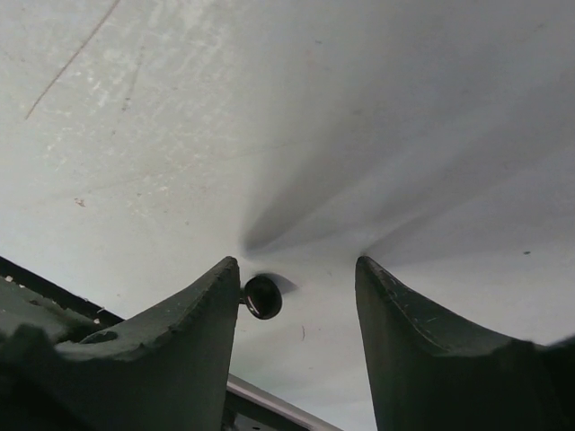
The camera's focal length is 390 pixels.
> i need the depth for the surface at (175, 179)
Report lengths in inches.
5.2 in
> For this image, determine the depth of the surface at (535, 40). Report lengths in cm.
8.5 cm
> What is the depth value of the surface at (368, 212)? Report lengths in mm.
130 mm
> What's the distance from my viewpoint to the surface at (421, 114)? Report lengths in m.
0.102 m
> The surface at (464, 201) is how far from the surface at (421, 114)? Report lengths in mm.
36 mm
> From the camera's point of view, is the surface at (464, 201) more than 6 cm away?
Yes
